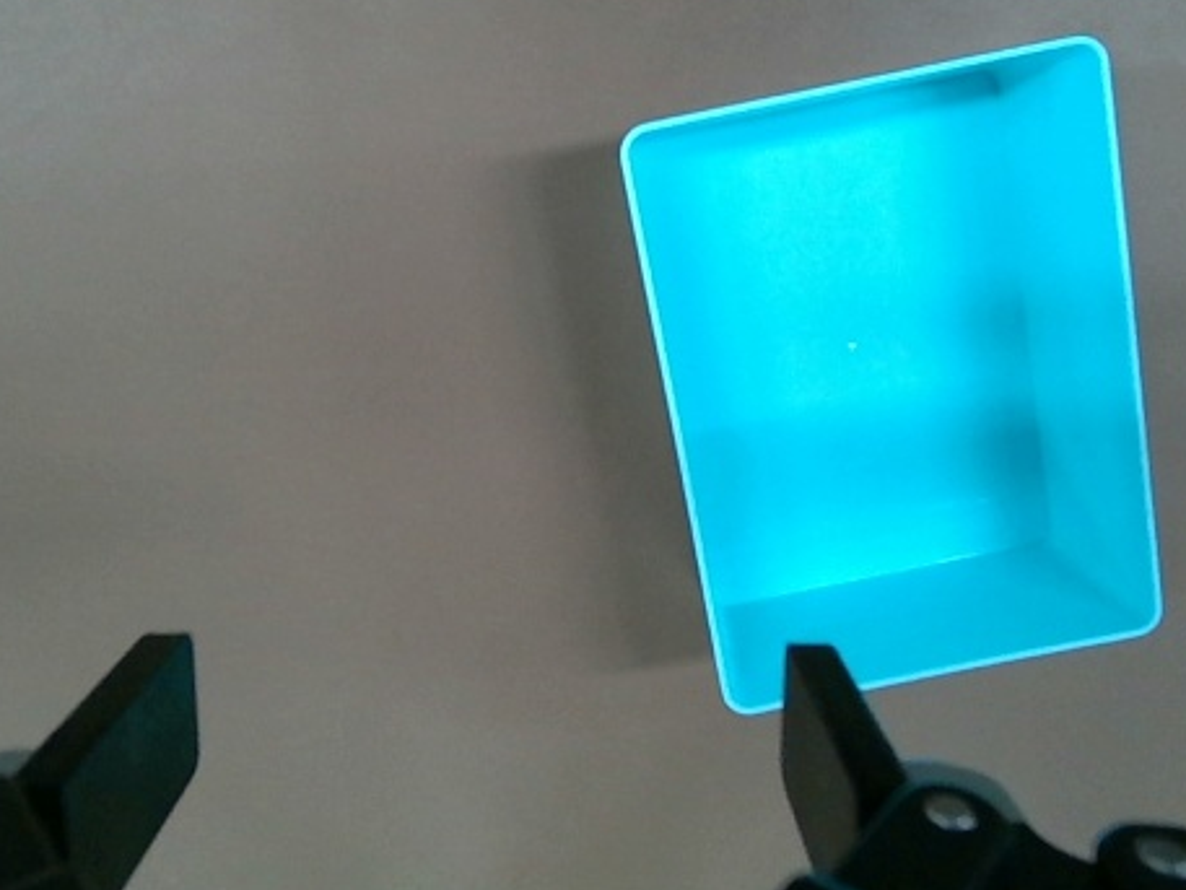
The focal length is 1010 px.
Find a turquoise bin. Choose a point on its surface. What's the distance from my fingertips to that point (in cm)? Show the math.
Where the fingertips would meet: at (498, 662), depth ≈ 16.4 cm
Turquoise bin: at (883, 260), depth ≈ 59.4 cm
Forward = object depth - fingertip depth = 59.4 - 16.4 = 43.0 cm
Right of the fingertips ≈ 20.0 cm
Down from the fingertips ≈ -8.1 cm
Distance = √(forward² + right² + down²) = √(43.0² + 20.0² + (-8.1)²) = 48.1 cm
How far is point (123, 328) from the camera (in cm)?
59.6
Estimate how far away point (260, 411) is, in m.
0.61
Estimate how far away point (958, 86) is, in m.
0.58
